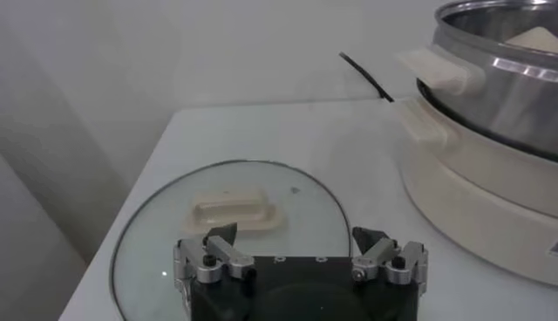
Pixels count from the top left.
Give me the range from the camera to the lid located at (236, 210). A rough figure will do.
13 in.
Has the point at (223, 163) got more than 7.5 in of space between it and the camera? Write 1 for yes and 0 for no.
1
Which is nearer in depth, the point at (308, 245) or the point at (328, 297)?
The point at (328, 297).
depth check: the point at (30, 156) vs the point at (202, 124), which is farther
The point at (30, 156).
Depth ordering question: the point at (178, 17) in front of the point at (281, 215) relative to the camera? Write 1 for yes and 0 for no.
0
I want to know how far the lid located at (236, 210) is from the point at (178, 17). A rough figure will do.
15 in.
